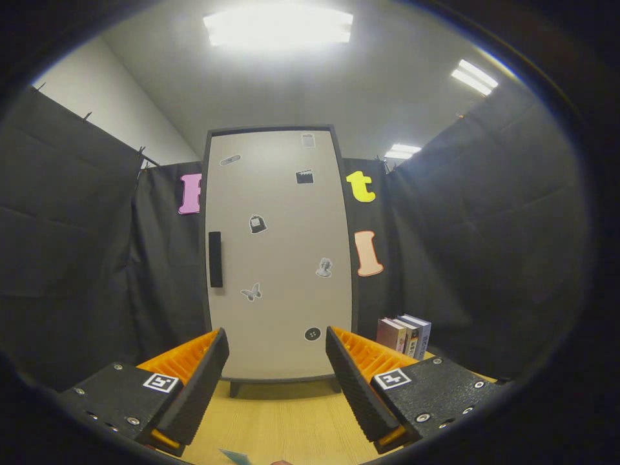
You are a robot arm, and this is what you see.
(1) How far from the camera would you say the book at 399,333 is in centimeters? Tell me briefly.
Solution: Roughly 57.8 centimeters.
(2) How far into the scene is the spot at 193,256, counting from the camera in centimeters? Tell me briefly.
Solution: Depth: 111.2 centimeters.
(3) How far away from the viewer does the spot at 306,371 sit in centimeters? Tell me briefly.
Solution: Close to 41.8 centimeters.
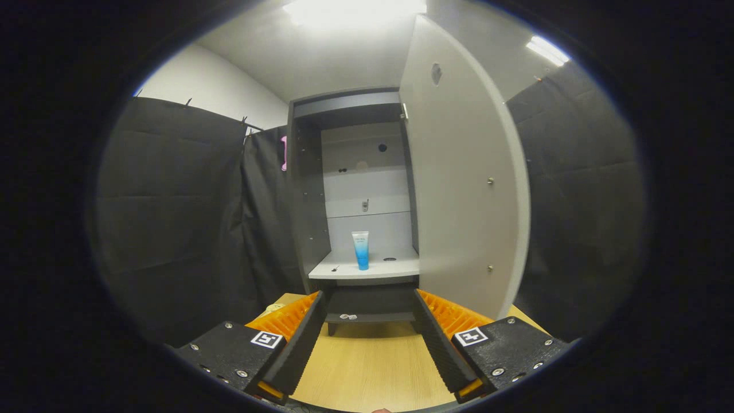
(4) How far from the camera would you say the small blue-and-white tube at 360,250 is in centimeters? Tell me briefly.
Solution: Roughly 52.9 centimeters.
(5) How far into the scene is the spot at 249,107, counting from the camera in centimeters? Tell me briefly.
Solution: Depth: 138.0 centimeters.
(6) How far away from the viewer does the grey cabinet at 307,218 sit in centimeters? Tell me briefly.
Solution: Close to 55.9 centimeters.
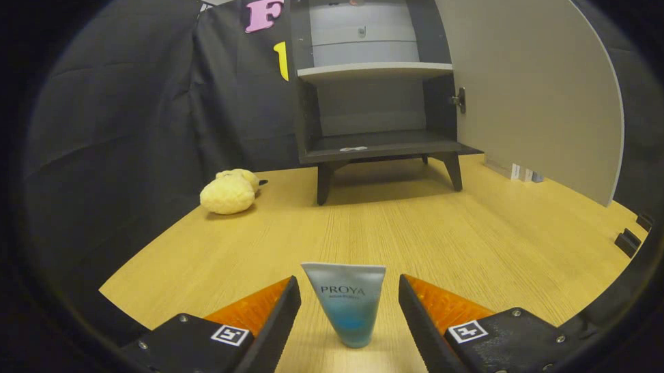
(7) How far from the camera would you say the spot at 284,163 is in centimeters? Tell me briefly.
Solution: Roughly 94.1 centimeters.
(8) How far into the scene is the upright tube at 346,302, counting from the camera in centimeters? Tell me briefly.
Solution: Depth: 12.9 centimeters.
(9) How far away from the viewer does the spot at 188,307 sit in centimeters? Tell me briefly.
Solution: Close to 22.2 centimeters.
